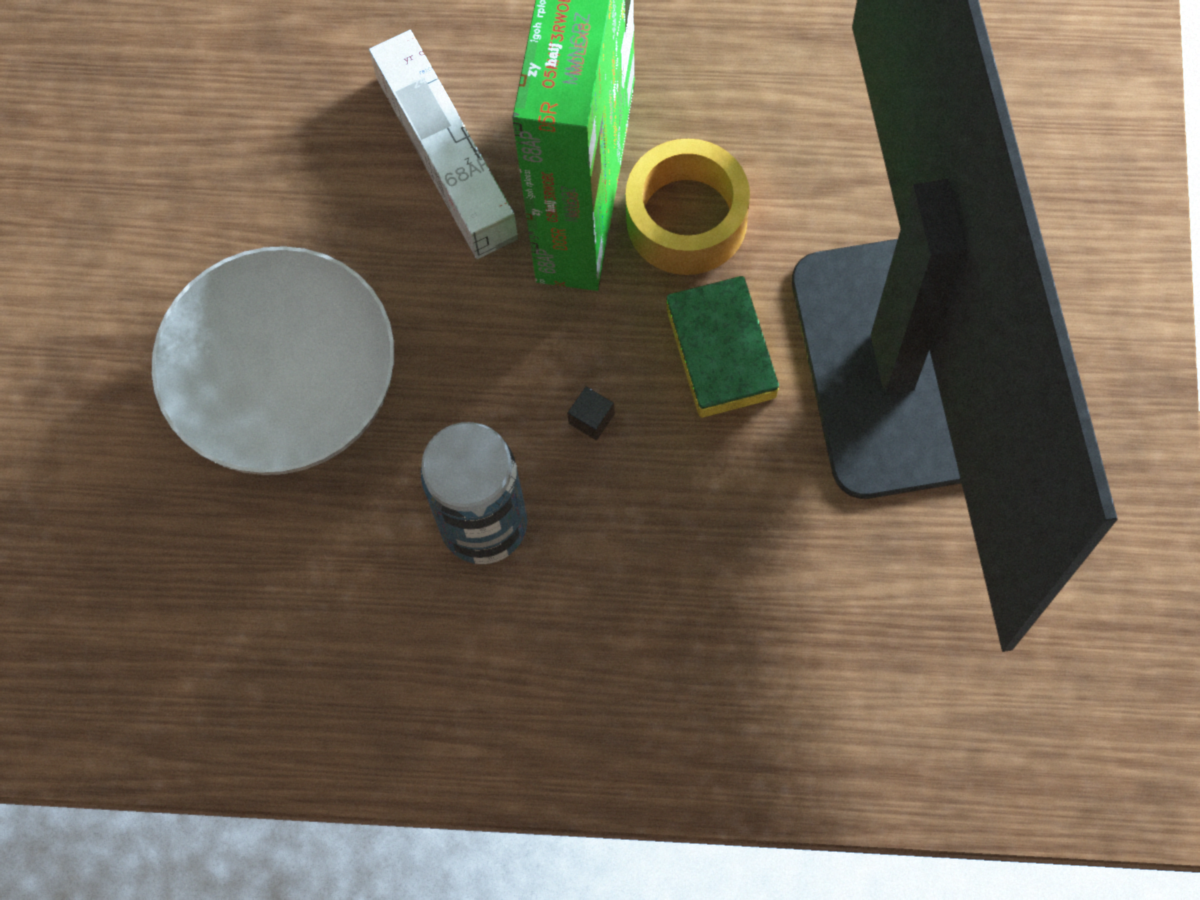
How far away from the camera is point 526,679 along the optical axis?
4.838 feet

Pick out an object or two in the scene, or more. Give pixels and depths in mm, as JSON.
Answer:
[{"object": "monitor", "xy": [958, 312], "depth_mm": 1340}, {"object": "jar", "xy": [474, 492], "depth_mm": 1366}]

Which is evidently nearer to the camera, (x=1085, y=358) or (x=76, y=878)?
(x=1085, y=358)

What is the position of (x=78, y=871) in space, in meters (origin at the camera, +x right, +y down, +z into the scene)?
(-0.576, 0.466, 2.068)

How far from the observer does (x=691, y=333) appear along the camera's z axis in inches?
60.55

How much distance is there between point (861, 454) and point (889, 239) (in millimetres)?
199

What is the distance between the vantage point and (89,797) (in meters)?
1.454

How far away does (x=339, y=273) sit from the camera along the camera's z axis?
5.043ft

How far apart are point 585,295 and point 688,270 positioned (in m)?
0.089

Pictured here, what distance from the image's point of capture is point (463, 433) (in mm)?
1381

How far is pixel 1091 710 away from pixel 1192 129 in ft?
3.673

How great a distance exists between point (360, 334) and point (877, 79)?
0.468 m

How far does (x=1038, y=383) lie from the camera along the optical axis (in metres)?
1.158

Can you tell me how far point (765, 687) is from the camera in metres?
1.467

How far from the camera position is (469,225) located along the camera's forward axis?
1550mm

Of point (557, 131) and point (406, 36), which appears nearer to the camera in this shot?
point (557, 131)

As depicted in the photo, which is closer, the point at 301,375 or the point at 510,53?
the point at 301,375

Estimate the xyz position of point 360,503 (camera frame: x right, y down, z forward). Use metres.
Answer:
(-0.195, 0.044, 1.526)
